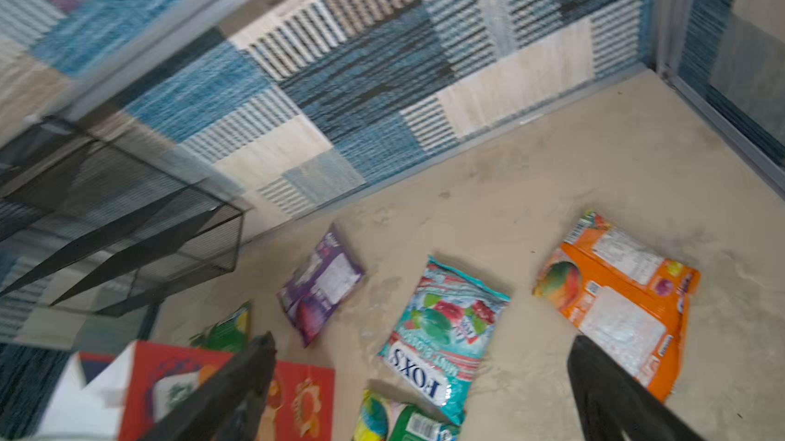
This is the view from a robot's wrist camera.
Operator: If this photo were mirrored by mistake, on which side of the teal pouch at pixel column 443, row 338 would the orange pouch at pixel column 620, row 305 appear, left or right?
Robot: left
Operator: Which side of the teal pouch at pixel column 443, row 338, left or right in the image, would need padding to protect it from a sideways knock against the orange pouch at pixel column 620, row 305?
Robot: right
